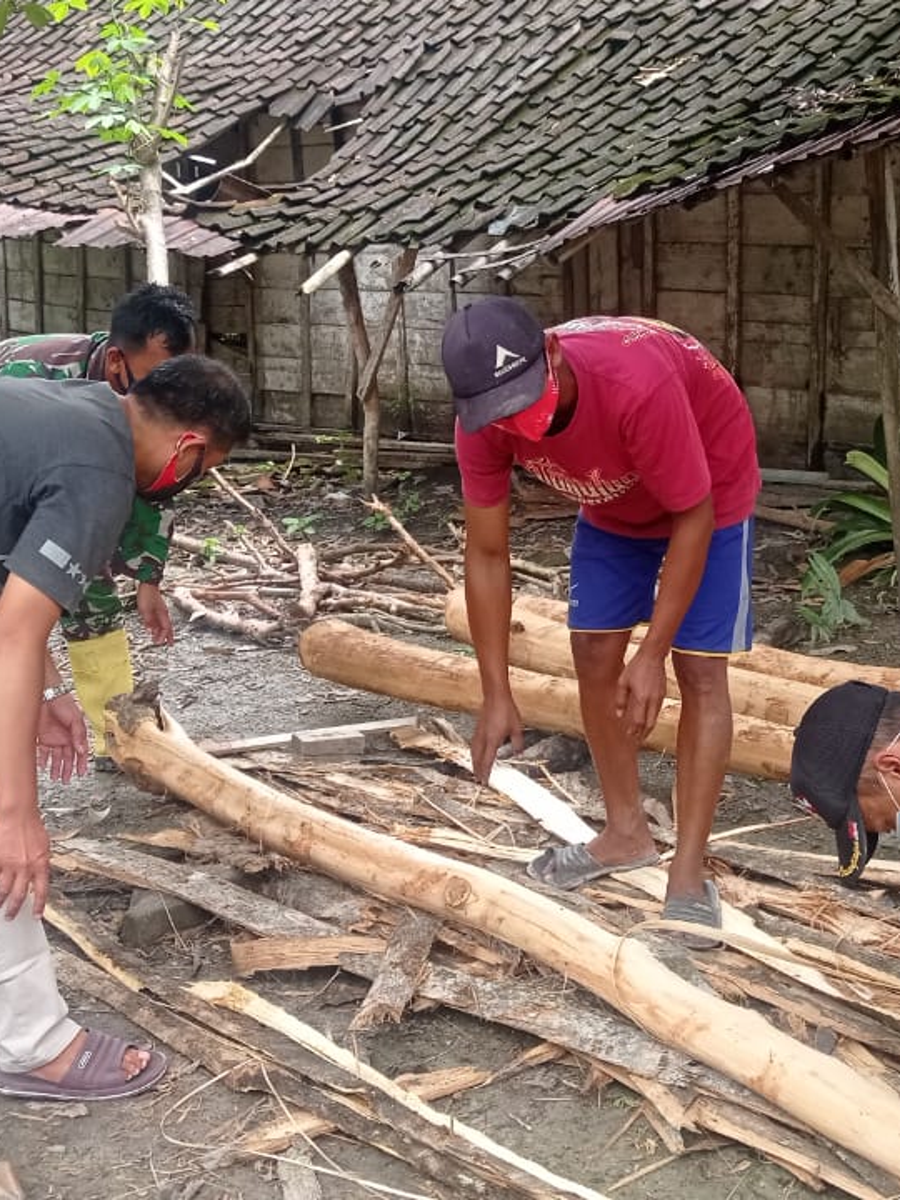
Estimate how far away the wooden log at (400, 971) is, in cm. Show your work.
Opposite edges: (421, 913), (369, 1032)
Physical size ≈ 32.9 cm
Apparent size = √((421 − 369)² + (1032 − 913)²) = 130 px
Focal length ≈ 1490 px
Depth = focal length × physical size / apparent size = 1490 × 32.9 / 130 = 377.1 cm
